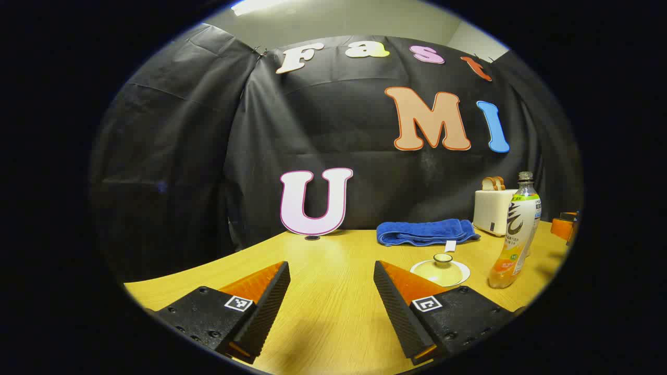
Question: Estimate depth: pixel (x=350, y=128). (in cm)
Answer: 65.7 centimeters, roughly.

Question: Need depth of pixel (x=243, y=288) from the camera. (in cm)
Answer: Depth: 8.1 centimeters.

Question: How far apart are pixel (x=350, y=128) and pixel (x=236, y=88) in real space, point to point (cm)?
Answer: Somewhere around 70.5 centimeters.

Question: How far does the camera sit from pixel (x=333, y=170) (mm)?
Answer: Estimated at 705 millimeters.

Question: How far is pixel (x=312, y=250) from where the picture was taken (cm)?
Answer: It's roughly 45.3 centimeters from the lens.

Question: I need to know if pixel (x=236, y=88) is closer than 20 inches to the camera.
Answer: No

